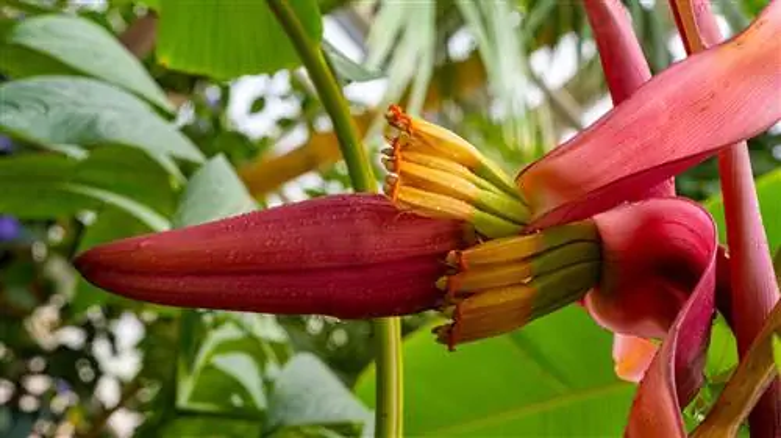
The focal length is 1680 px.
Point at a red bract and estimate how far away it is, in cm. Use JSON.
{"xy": [288, 260], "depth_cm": 59.2}
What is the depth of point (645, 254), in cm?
63.5
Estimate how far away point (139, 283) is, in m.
0.582
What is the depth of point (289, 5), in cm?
83.8
